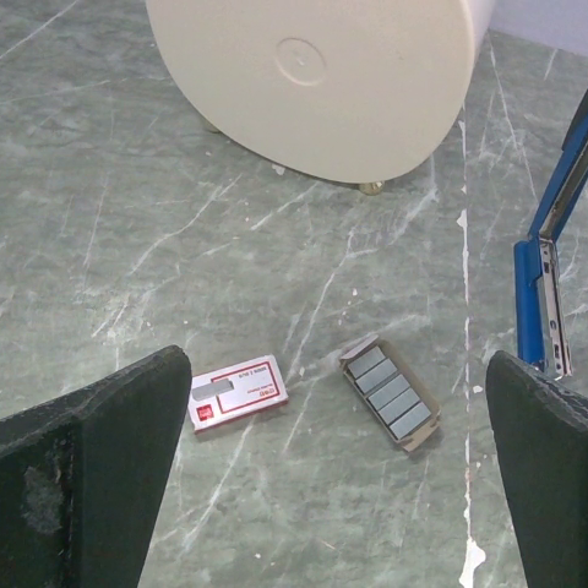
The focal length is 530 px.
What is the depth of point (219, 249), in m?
0.43
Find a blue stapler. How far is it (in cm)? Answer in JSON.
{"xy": [537, 300], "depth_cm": 46.2}
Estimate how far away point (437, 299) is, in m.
0.46
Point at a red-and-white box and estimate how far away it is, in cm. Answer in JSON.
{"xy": [238, 391], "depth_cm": 37.4}
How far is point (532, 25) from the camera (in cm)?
63.2
